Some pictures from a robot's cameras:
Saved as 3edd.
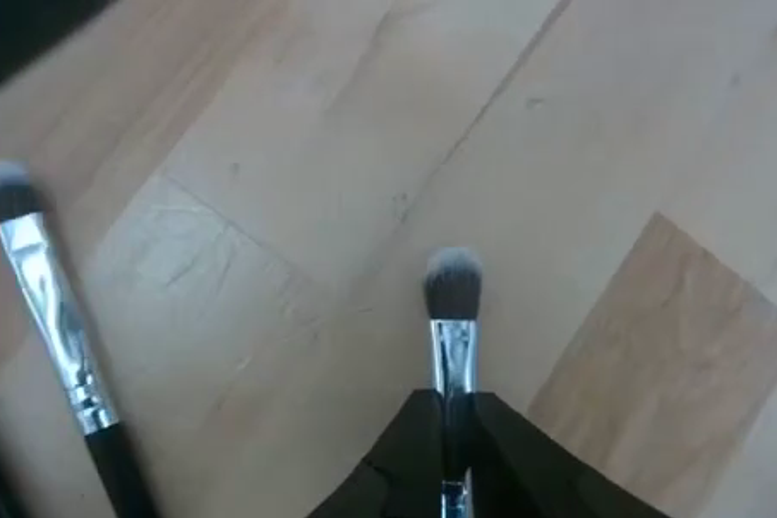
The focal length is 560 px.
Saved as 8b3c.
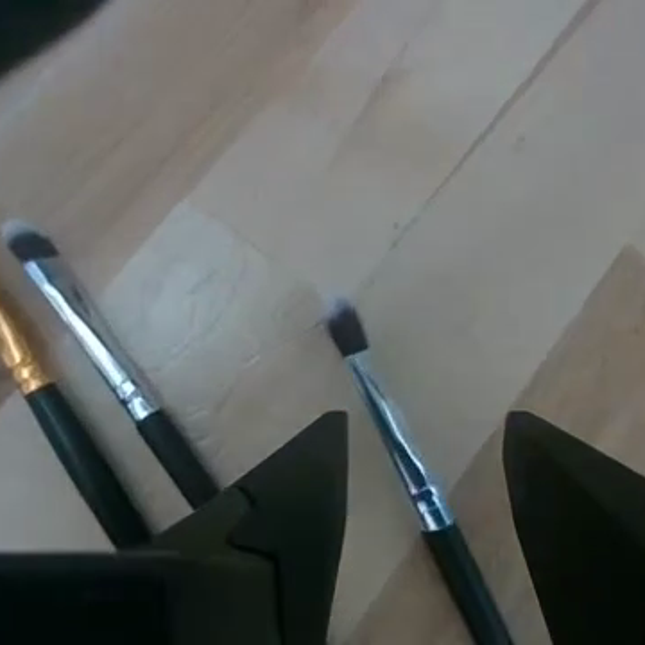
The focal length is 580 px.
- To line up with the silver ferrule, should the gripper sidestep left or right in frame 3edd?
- left
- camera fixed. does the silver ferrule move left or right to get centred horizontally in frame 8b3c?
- left
